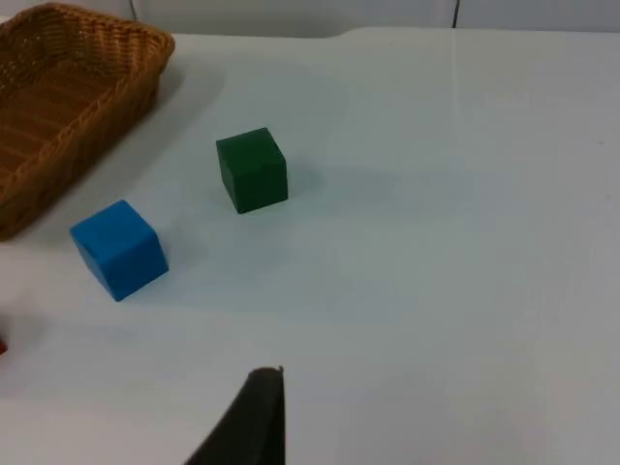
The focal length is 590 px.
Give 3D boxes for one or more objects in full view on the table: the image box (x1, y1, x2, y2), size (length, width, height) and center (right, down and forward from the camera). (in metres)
1. blue cube: [71, 201, 169, 301]; [0.052, 0.051, 0.049]; [-0.151, 0.018, 0.471] m
2. green cube: [216, 128, 288, 213]; [0.052, 0.048, 0.050]; [-0.052, -0.051, 0.527] m

